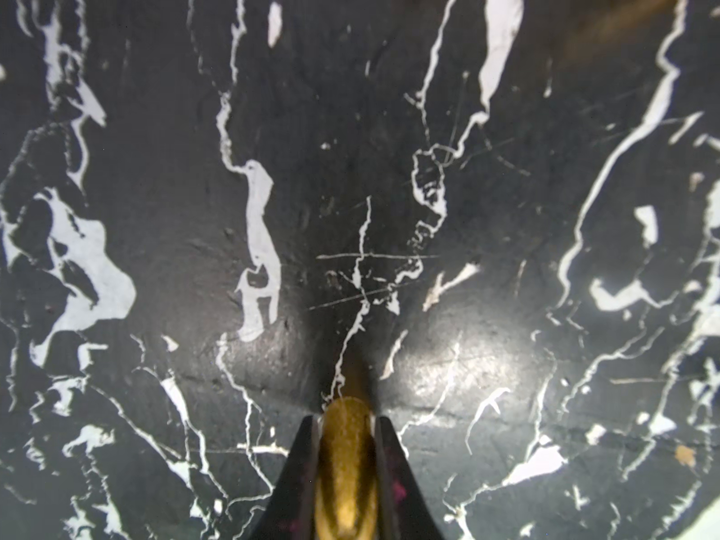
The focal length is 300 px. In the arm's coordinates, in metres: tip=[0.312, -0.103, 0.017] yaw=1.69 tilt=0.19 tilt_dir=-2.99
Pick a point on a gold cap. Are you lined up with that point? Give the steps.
Gold cap: at (346, 459)
Spot straight below the gripper: (352, 434)
Error right in the image ≈ -0.001 m
Error up in the image ≈ 0.006 m (measured parallel to the ground, though from here the point appears below the landing spot)
Image right, in the arm's axes = (cos(yaw), sin(yaw)) = (cos(1.69), sin(1.69)) = (-0.119, 0.993)
Image up, in the arm's axes = (-sin(yaw), cos(yaw)) = (-0.993, -0.119)
Move = error right × image right + error up × image up = -0.001 × (-0.119, 0.993) + 0.006 × (-0.993, -0.119) = (-0.006, -0.002) m
New position = tip + move = (0.312, -0.103) + (-0.006, -0.002) = (0.306, -0.105) m
Length of the move = √((-0.006)² + (-0.002)²) = 0.006 m
Lined up (within 0.02 m)? 0.006 < 0.02, so yes
